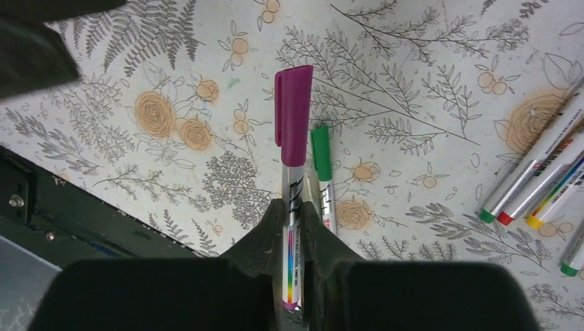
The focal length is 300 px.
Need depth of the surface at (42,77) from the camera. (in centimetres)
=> 7.3cm
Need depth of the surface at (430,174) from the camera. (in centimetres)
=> 21.9cm
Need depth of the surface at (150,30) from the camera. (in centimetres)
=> 23.0cm
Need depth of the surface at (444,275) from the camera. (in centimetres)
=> 3.3cm
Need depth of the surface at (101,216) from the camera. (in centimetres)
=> 30.7cm
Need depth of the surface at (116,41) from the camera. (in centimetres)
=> 24.0cm
